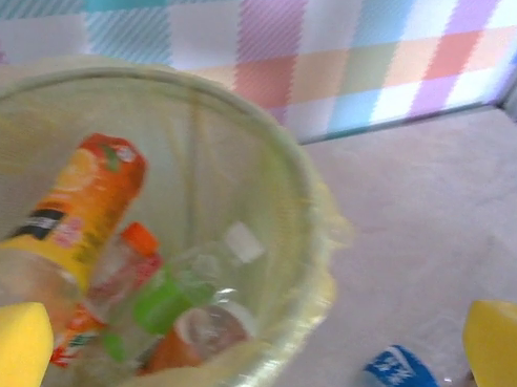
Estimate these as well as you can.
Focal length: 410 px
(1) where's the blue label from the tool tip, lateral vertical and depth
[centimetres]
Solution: 14 centimetres right; 28 centimetres down; 21 centimetres forward.
